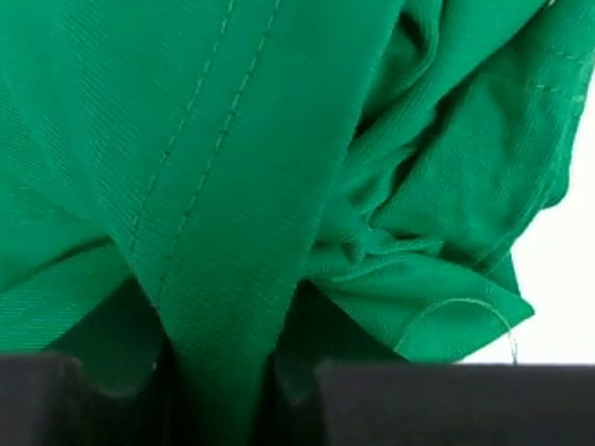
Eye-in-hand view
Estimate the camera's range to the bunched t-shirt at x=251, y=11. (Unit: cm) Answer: around 8.9 centimeters
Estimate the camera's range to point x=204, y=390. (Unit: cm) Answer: around 8.4 centimeters
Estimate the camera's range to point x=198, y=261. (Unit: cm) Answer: around 8.4 centimeters
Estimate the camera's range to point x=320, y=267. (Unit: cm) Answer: around 11.2 centimeters
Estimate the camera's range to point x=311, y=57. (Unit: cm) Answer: around 8.8 centimeters
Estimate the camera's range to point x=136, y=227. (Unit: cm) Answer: around 8.7 centimeters
